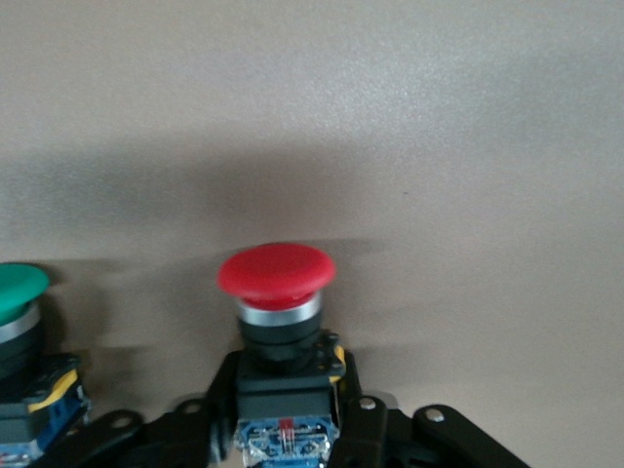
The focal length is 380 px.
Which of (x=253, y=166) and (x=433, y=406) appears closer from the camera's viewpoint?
(x=433, y=406)

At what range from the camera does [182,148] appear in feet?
0.45

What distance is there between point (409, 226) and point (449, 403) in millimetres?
84

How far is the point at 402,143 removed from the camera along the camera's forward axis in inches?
5.47

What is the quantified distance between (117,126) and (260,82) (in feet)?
0.18

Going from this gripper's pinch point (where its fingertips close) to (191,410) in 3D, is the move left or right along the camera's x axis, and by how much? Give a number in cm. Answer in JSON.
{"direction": "left", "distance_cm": 2.6}

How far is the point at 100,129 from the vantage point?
0.440 feet

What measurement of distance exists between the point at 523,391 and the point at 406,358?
0.06m

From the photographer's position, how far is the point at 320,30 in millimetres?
129

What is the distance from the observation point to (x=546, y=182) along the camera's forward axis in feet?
0.47

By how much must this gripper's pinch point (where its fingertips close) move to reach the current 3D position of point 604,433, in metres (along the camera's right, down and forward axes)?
(0.145, 0.032, 0.009)

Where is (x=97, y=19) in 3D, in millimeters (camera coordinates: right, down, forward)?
(-73, -73, 125)

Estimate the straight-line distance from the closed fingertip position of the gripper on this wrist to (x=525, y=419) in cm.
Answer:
10.9

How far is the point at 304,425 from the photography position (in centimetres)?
13.1

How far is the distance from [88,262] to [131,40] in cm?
8.3

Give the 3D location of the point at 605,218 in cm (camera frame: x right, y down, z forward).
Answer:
(11.6, -0.7, 14.9)

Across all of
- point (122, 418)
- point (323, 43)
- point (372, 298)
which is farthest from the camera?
point (372, 298)

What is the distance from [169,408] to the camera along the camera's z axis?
0.532 feet

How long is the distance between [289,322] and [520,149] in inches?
4.19

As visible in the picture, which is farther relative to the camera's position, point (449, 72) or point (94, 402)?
point (94, 402)

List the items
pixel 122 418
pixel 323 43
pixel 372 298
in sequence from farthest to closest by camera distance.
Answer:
pixel 372 298 > pixel 323 43 > pixel 122 418

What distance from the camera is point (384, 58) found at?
0.432ft

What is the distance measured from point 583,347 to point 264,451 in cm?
14.0

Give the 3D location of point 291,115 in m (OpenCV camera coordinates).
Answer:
(-0.008, -0.043, 0.135)

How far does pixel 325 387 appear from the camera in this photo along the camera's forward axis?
0.13 meters

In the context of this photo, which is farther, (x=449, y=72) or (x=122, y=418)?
(x=449, y=72)

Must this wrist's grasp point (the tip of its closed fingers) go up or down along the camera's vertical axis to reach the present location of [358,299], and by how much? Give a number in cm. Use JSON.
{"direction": "up", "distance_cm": 3.4}
